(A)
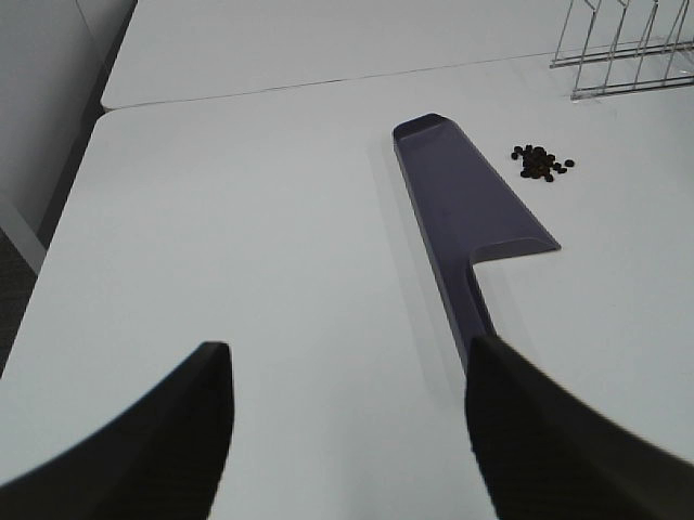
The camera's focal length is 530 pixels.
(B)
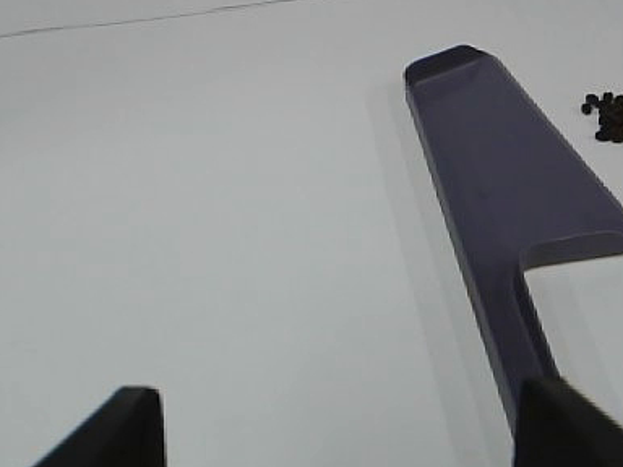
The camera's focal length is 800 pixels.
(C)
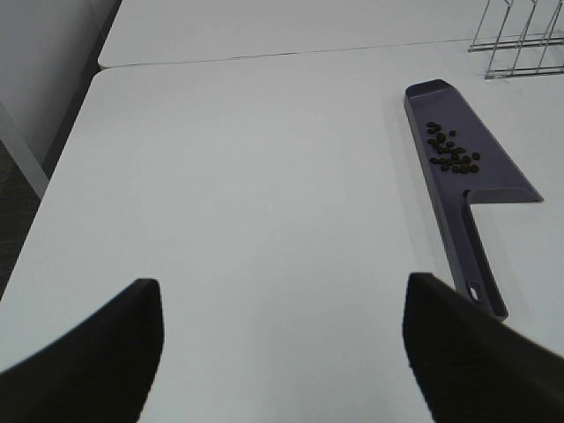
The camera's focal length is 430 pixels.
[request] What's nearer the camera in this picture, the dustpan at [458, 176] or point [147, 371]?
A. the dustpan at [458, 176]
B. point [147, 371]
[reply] B
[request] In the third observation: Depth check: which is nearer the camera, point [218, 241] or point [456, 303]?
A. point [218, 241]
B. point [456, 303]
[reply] B
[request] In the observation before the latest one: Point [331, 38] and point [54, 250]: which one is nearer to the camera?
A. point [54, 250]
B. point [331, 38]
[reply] A
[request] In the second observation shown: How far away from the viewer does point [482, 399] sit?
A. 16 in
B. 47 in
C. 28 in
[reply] A
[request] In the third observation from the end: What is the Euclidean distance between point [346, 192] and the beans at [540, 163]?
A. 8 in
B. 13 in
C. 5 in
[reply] A
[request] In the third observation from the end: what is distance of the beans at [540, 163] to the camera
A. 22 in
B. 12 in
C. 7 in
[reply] A
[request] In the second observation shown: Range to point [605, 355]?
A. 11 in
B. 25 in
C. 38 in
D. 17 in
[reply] D
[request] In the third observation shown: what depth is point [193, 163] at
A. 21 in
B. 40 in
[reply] A
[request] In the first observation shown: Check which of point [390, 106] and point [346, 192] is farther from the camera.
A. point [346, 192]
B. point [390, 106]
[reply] B
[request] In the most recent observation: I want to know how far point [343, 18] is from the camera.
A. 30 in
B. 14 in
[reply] A
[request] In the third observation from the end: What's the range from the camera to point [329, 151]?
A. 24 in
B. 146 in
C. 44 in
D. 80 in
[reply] A
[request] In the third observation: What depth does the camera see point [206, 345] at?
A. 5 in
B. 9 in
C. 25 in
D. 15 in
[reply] D
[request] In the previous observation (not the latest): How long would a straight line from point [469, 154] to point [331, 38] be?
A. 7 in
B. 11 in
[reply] A
